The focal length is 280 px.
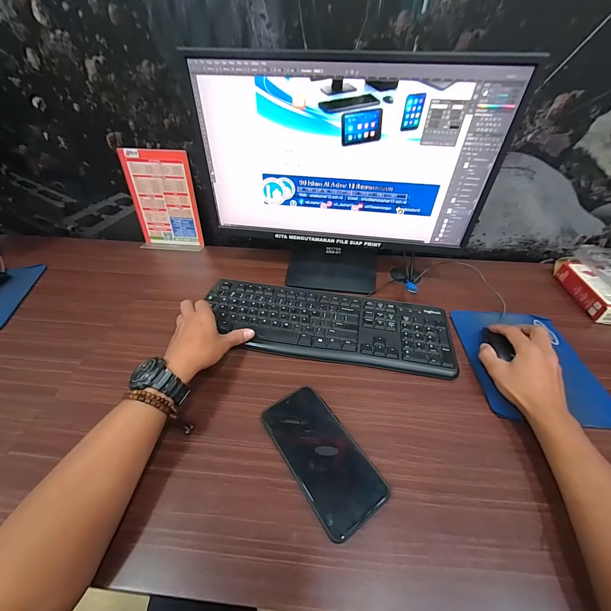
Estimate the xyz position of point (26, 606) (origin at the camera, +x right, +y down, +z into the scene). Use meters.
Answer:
(-0.206, 0.222, 0.206)

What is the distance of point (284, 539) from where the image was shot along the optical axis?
0.924 feet

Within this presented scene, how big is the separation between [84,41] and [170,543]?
2.510 feet

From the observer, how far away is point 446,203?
19.16 inches

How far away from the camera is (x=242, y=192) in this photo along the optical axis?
1.741 ft

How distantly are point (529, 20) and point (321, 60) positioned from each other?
1.086 ft

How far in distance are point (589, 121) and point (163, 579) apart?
0.895m

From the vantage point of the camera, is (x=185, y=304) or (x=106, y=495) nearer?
(x=106, y=495)

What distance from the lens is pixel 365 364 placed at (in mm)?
430

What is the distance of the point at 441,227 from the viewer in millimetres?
514

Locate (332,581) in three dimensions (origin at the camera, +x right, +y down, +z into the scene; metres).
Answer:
(0.025, 0.262, 0.265)

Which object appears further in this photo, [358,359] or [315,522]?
[358,359]

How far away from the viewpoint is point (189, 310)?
0.425 m

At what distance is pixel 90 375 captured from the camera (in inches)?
17.29

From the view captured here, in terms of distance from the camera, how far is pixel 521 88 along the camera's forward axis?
1.238 ft

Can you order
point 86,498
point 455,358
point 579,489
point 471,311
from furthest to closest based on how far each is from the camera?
1. point 471,311
2. point 455,358
3. point 579,489
4. point 86,498

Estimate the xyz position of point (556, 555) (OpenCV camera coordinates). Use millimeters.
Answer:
(247, 245, 274)

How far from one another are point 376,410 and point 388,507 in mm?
110

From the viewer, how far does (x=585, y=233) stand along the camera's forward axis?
0.631 m

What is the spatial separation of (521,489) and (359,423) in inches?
7.39

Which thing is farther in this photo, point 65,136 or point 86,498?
point 65,136

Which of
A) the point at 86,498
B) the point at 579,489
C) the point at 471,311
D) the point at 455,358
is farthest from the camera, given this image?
the point at 471,311

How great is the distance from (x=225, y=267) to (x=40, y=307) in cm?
35.9
